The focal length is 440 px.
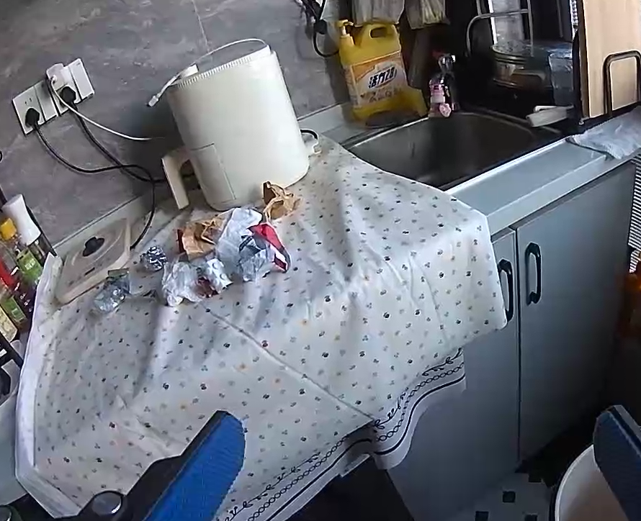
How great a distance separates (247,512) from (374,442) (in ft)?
0.739

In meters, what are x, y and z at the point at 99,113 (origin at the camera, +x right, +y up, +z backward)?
(-0.488, 0.311, -0.831)

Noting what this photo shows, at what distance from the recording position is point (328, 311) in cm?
51.5

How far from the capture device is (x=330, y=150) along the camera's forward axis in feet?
2.844

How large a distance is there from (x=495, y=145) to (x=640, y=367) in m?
0.667

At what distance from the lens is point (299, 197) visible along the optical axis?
2.515ft

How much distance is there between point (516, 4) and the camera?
847 millimetres

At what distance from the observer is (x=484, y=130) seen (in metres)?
0.861

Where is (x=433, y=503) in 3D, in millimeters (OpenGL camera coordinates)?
(248, -584, -924)

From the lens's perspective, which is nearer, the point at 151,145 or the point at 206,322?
the point at 206,322

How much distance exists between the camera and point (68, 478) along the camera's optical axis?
17.71 inches

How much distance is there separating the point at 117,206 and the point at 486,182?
776 millimetres

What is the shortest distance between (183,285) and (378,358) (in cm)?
28.8

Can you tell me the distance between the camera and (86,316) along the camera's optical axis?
0.686 meters

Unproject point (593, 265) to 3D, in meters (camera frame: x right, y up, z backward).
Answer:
(0.519, -0.006, -0.737)

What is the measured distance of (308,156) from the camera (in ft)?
2.728

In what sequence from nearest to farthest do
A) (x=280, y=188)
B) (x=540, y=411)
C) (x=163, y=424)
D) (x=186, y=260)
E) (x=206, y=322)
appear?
(x=163, y=424)
(x=206, y=322)
(x=186, y=260)
(x=280, y=188)
(x=540, y=411)

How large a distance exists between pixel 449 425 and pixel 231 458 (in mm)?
761

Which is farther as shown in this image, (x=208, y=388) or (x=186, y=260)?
(x=186, y=260)

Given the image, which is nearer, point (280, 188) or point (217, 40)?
point (280, 188)

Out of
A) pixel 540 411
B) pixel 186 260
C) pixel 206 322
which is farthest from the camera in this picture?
pixel 540 411

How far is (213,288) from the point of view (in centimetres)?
59.2

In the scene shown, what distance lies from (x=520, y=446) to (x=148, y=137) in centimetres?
115.5
